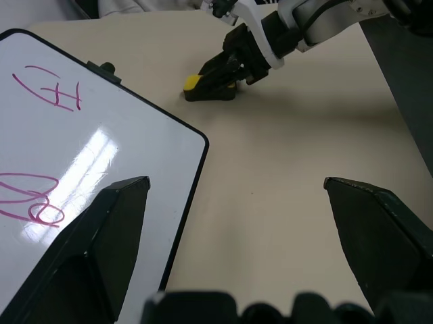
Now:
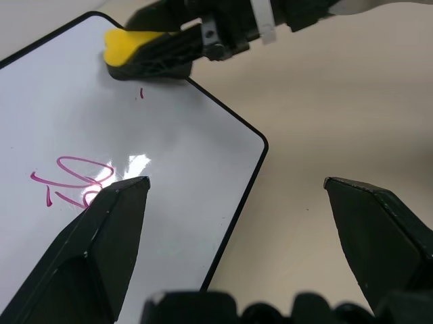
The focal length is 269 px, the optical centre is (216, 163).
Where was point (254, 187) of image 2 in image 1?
[202, 182]
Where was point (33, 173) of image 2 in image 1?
out of view
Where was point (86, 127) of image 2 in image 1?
[23, 142]
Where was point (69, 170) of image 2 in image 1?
[9, 186]
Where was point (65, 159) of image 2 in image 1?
[4, 176]
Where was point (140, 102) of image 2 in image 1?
[79, 113]
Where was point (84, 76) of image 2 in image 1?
[16, 92]
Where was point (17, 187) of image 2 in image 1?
out of view
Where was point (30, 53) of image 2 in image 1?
out of view
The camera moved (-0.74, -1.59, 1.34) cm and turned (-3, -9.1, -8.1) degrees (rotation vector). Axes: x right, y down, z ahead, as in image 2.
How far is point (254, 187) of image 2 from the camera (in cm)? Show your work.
Match in image 1: (202, 182)
Lens distortion: small
Corrected for the turn = (202, 182) rotated by (3, 9.1, 8.1) degrees = (243, 169)
Disparity in y = 169 − 187 = -18 px
Pixels from centre = 169 − 163 = 6 px
Depth = (focal length × move down − pixels from centre × move ahead) ÷ disparity = (269 × (-1.59) − 6 × 1.34) ÷ (-18) = (-427.71 − 8.04) ÷ (-18) = -435.75 ÷ (-18) = 24.2 cm
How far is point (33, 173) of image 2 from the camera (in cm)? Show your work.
Match in image 1: out of view, so can't triangulate
Depth ≈ 16.3 cm
